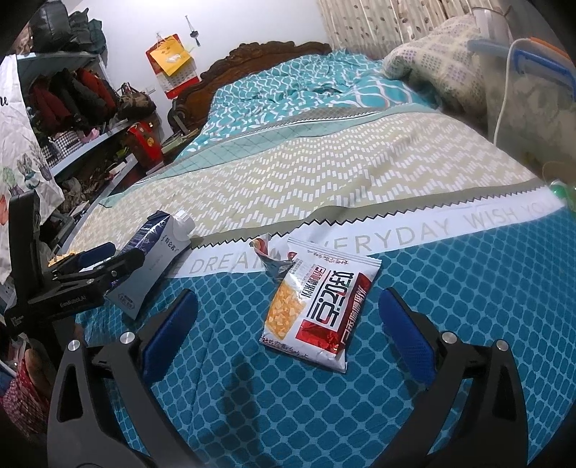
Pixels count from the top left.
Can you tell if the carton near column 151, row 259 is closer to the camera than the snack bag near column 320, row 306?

no

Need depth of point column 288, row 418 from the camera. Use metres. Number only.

0.092

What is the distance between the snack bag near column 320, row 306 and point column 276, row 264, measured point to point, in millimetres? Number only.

45

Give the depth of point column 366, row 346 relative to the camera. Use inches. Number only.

4.4

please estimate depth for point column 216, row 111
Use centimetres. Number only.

149.9

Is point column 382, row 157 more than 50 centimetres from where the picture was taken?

no

